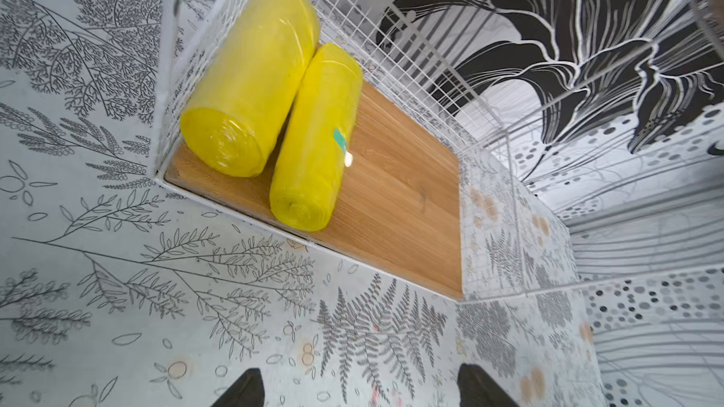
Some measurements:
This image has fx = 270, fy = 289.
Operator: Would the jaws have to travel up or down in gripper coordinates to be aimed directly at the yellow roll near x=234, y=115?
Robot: up
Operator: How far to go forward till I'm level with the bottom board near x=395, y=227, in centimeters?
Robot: 17.4 centimeters
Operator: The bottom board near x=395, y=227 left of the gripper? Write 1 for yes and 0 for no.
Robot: 0
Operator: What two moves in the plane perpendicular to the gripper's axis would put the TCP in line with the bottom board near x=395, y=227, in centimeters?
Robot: 3.6 centimeters to the right, then 3.6 centimeters down
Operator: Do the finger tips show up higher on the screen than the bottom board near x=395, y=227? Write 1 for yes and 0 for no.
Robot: 0
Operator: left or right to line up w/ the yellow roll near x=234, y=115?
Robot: left
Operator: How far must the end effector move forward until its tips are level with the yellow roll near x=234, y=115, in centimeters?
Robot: 9.1 centimeters
